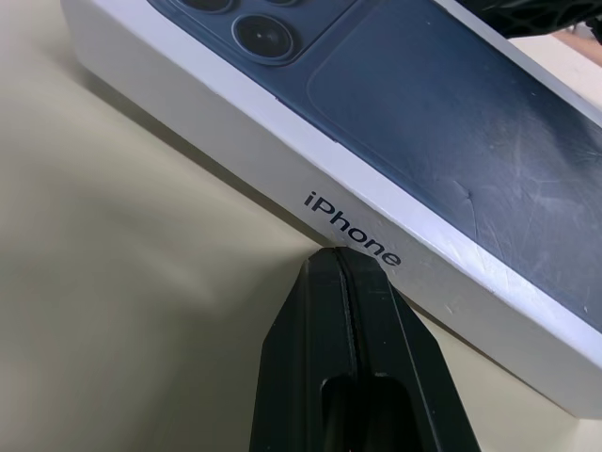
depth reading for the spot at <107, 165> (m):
0.094
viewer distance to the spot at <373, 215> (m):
0.080
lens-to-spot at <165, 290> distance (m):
0.086
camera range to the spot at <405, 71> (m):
0.098
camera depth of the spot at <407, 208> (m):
0.081
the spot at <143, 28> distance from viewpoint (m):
0.077
